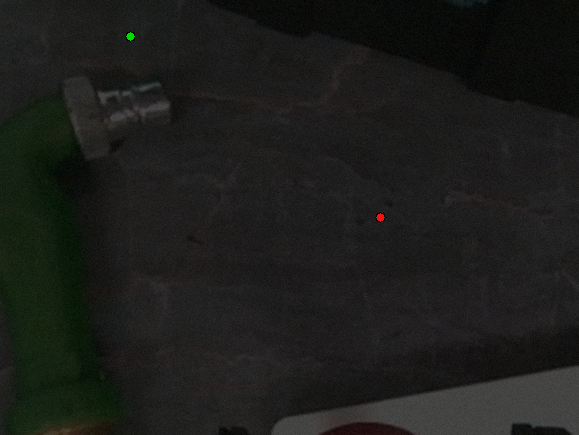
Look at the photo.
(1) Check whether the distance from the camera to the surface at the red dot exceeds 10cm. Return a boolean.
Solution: true
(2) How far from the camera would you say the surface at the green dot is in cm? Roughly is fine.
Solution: 27cm
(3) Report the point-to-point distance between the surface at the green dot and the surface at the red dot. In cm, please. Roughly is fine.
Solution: 10cm
